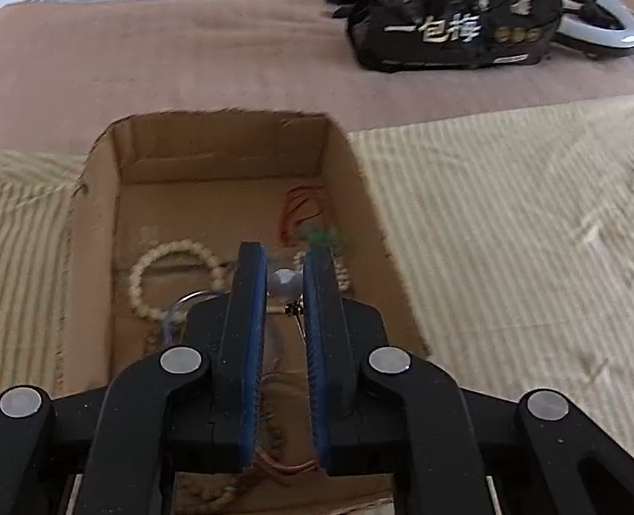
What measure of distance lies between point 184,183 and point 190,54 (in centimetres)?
19.2

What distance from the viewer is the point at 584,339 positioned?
332 millimetres

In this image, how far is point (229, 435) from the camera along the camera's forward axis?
0.07 metres

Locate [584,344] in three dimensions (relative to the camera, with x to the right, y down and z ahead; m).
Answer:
(0.187, 0.071, 0.330)

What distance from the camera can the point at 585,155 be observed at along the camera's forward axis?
446 millimetres

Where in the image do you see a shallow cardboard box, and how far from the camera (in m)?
[346, 171], 0.339 m

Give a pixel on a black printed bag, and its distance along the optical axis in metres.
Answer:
(455, 3), 0.462 metres

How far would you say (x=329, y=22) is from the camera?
549 mm

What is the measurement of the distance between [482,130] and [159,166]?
11.41 inches

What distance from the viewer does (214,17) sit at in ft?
1.74

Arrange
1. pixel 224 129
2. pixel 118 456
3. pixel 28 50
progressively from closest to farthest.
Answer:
pixel 118 456 < pixel 224 129 < pixel 28 50

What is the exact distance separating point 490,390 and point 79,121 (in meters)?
0.39

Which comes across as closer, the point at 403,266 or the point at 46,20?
the point at 403,266

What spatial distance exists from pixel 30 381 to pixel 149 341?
0.260 ft

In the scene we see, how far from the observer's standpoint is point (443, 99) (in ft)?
1.59

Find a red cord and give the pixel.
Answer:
(299, 207)

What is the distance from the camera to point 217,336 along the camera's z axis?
96 millimetres

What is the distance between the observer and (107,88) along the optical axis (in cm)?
44.2

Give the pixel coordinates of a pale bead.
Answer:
(283, 284)

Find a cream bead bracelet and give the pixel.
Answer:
(167, 262)

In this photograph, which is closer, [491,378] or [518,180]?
[491,378]

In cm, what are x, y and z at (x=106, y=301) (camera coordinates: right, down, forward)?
(-12.8, 3.2, 30.2)
